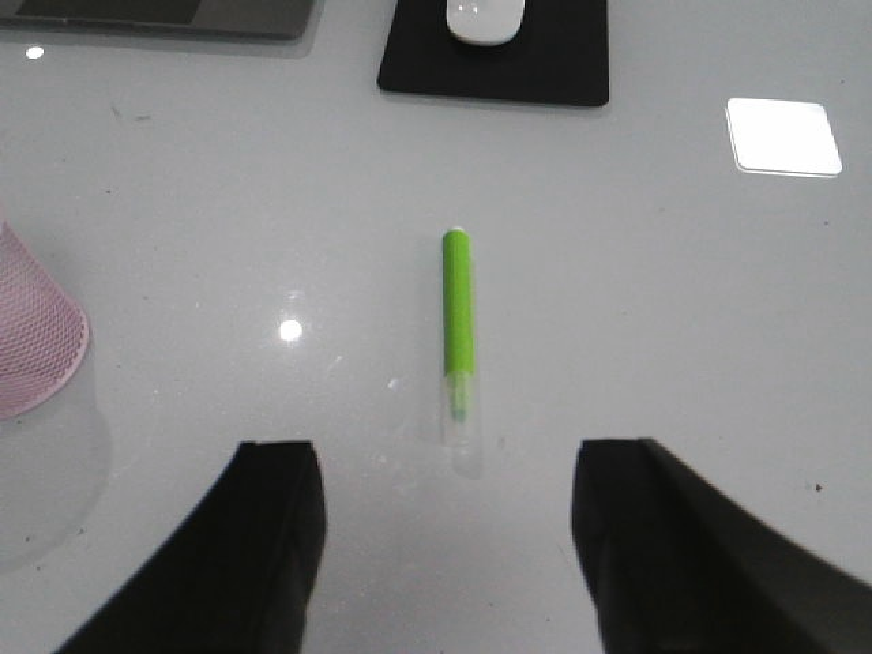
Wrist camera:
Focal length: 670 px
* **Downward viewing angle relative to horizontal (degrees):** 59
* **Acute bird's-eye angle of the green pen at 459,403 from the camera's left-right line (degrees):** 90
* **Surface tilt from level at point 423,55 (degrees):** 0
